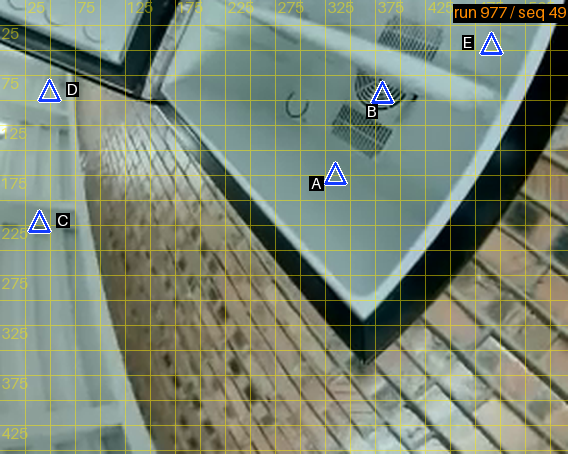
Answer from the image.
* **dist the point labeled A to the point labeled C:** 248.4 centimeters
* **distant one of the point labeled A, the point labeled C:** The point labeled C
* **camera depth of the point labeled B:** 37.4 centimeters
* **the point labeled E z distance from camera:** 28.8 centimeters
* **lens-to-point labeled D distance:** 291.5 centimeters
